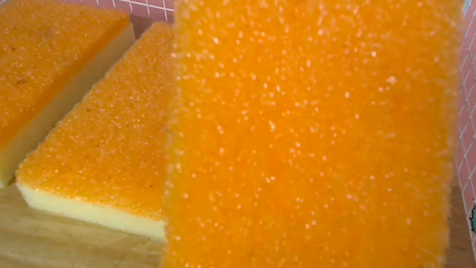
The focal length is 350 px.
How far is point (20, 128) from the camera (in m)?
0.149
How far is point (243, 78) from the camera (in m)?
0.077
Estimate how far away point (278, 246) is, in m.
0.077
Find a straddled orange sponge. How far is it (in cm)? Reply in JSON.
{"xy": [312, 120], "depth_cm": 7.5}
